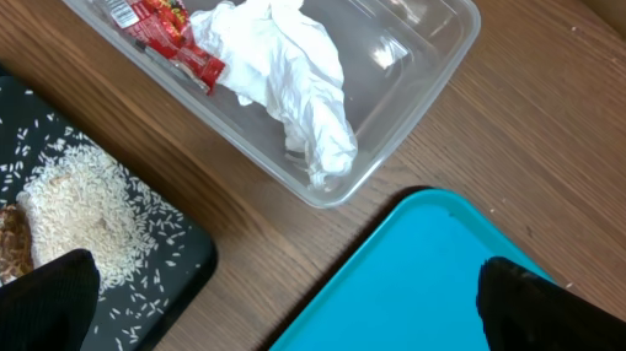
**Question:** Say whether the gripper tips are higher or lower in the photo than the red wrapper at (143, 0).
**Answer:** lower

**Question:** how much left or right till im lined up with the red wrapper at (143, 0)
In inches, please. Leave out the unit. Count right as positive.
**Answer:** -5.1

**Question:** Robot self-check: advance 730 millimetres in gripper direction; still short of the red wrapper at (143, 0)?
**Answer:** no

